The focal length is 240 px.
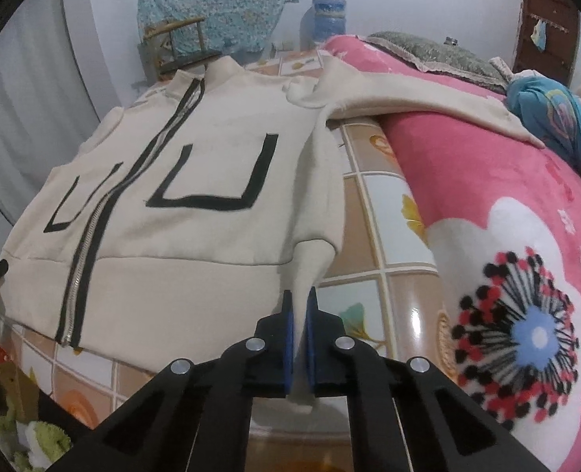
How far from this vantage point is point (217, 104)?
353 mm

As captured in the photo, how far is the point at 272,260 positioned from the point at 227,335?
59 millimetres

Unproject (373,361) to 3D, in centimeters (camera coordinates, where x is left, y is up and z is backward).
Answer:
(-2.6, -4.0, -6.7)

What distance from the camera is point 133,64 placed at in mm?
1286

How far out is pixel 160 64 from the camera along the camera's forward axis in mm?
1323

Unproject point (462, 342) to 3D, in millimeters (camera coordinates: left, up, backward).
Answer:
(-114, -70, -120)

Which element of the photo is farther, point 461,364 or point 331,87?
point 331,87

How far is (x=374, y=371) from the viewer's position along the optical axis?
0.06 metres

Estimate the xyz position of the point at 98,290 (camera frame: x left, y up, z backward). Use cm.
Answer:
(16.6, -4.6, -15.7)

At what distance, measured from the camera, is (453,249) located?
15.1 centimetres

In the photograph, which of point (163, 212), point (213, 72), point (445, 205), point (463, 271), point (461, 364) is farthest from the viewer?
point (213, 72)

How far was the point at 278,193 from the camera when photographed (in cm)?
20.5

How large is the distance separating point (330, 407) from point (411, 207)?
0.16 metres

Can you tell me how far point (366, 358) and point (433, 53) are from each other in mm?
696

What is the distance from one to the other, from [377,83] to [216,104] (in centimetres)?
26.7

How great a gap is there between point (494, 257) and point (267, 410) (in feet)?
0.58

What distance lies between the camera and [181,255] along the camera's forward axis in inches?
6.90

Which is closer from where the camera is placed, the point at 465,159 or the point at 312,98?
the point at 465,159

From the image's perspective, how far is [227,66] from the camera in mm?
394

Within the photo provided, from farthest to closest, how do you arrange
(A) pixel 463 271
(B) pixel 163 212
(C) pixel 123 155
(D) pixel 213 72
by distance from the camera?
(D) pixel 213 72 > (C) pixel 123 155 > (B) pixel 163 212 > (A) pixel 463 271

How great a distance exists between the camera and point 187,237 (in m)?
0.18

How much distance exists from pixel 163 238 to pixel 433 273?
0.686ft

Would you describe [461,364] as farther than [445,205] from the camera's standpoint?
No
